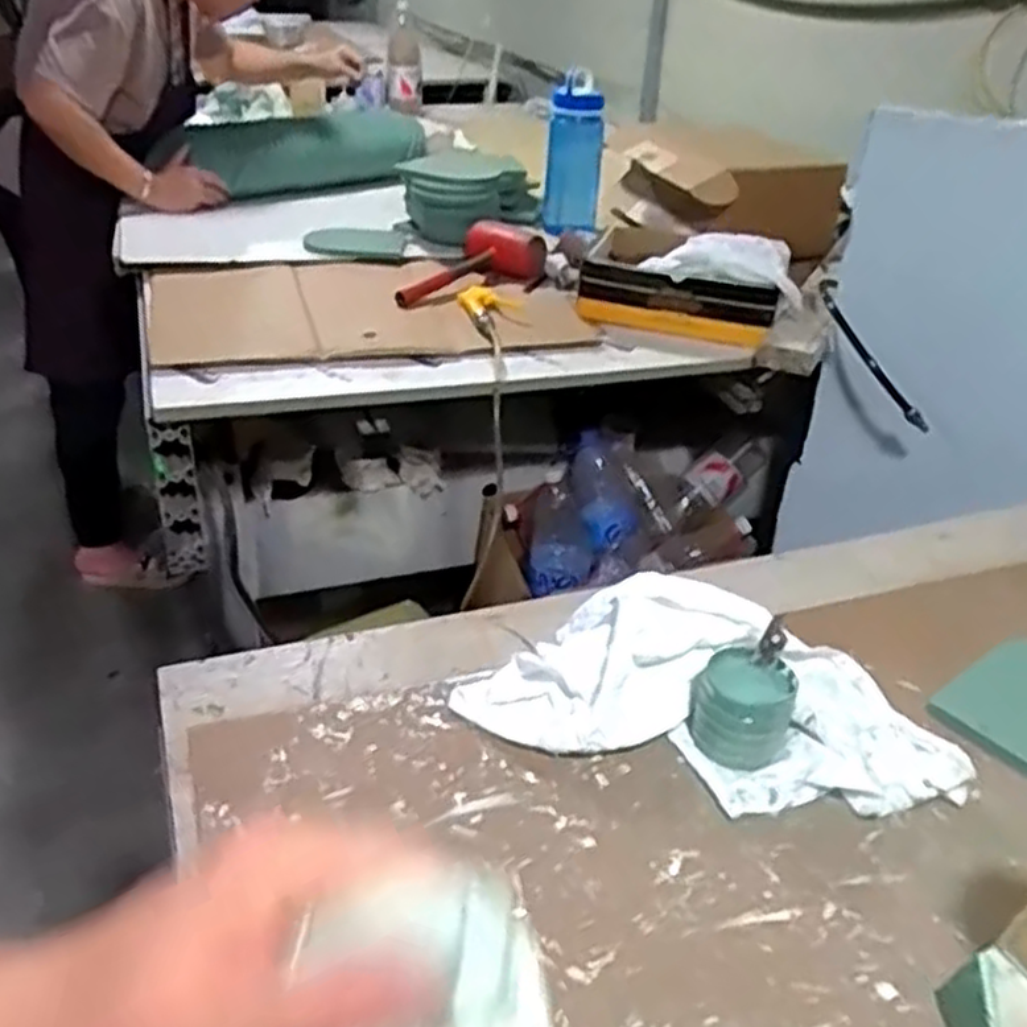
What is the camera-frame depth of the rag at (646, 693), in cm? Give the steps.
Edge pixels: (519, 653), (965, 803)
Real span across the view ≈ 35.1 cm
Span in the image = √((965 - 519)² + (803 - 653)²) = 471 px
Focal length ≈ 940 px
Depth = focal length · real span / span in the image = 940 · 35.1 / 471 = 70.1 cm
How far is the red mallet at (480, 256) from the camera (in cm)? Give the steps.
Edge pixels: (395, 292), (545, 259)
Real span across the view ≈ 25.0 cm
Span in the image = √((545 - 395)² + (292 - 259)²) = 154 px
Depth = focal length · real span / span in the image = 940 · 25.0 / 154 = 152.6 cm
